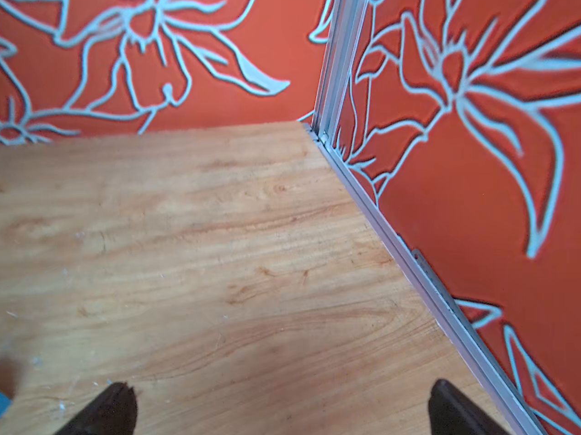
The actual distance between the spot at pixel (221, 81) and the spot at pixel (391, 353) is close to 0.404 m.
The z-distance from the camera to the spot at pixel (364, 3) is 0.426 m.
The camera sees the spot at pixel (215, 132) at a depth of 0.466 m.
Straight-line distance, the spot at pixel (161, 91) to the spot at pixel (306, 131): 0.224 m.
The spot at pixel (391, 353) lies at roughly 0.263 m from the camera.
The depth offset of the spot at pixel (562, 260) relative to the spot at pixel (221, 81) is -0.204 m.
